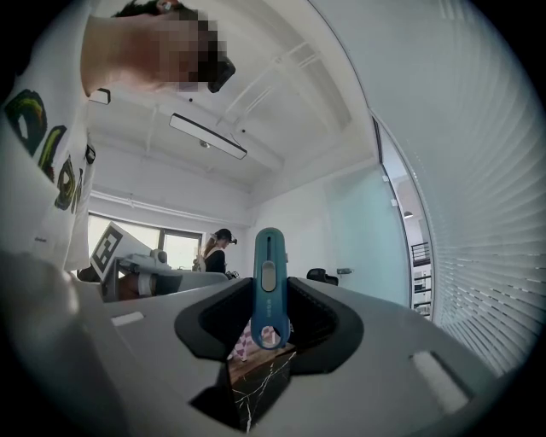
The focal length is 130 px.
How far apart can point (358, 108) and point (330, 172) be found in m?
1.077

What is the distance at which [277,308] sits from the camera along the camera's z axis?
0.276 ft

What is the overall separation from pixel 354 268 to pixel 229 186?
3.259 metres

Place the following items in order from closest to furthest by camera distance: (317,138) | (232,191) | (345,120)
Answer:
(345,120)
(317,138)
(232,191)

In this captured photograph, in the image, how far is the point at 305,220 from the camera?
2149 millimetres

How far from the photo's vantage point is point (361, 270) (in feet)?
4.586

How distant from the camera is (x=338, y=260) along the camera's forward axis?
1636 mm

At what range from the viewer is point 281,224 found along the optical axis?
252.0 centimetres

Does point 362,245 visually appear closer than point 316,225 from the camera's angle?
Yes

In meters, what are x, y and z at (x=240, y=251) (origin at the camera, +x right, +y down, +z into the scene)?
(-0.874, 0.912, 3.258)

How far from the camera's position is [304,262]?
199.9 cm

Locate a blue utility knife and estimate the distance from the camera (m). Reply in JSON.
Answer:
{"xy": [269, 281], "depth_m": 0.094}

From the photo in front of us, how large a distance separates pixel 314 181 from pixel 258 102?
60.28 inches

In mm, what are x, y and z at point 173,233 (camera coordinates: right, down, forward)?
(-2264, 382, 2484)

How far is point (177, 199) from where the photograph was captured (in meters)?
2.325

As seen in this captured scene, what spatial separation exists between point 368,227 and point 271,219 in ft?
5.976

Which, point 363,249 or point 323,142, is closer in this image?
point 363,249

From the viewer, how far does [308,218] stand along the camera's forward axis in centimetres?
212.0
